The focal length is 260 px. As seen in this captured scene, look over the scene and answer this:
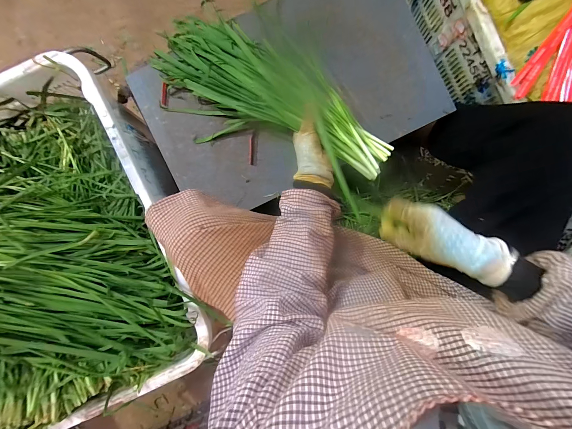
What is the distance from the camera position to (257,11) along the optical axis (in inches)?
21.27

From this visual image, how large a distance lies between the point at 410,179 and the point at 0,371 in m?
1.025

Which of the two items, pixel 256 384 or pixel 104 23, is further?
pixel 104 23

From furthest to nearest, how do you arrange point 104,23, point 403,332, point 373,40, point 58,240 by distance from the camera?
point 104,23, point 373,40, point 58,240, point 403,332

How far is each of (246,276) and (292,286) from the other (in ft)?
0.225

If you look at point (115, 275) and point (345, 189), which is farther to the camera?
point (115, 275)

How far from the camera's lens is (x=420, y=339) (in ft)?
0.840

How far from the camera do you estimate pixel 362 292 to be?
412mm

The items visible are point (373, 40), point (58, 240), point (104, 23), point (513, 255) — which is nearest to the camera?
point (513, 255)

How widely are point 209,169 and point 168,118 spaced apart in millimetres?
138

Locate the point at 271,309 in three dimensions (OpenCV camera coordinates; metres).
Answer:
(-0.018, 0.118, 0.323)

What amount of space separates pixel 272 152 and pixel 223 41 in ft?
0.788

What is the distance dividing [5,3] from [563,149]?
5.547 feet

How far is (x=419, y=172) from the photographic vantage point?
830 millimetres

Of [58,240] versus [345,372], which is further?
[58,240]

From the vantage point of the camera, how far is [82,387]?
49.1cm

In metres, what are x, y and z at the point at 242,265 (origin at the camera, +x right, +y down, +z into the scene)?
(-0.067, 0.078, 0.397)

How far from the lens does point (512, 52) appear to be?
19.00 inches

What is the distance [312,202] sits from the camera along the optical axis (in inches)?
15.94

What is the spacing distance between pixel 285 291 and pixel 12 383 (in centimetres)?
52.1

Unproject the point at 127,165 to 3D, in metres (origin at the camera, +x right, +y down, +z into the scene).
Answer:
(-0.308, -0.095, 0.507)

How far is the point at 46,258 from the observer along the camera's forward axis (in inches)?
18.51

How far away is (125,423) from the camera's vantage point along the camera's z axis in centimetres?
87.9
